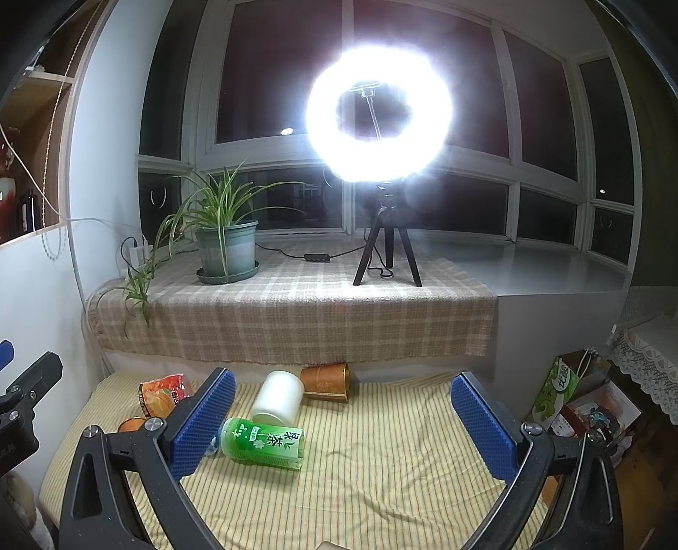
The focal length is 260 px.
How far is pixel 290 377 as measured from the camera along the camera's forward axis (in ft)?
1.38

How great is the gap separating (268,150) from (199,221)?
0.69m

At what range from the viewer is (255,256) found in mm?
725

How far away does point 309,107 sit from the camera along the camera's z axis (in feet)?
1.36

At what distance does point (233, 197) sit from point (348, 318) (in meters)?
0.35

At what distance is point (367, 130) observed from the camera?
95.9 cm

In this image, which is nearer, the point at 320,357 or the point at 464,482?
the point at 464,482

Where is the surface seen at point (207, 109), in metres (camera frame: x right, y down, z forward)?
(-0.615, -0.846, 0.856)

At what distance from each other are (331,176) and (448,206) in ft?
1.90

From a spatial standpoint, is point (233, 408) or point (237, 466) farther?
point (233, 408)

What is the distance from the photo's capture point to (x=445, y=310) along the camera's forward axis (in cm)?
44.5

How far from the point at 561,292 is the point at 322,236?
897 mm

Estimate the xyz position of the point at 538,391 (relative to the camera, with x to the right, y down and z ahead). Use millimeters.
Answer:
(591, 293, 573)

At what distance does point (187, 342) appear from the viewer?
0.44 meters

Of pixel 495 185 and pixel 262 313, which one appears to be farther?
pixel 495 185

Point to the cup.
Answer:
(131,424)

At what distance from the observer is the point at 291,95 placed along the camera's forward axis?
2.992 feet

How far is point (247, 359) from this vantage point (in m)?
0.46
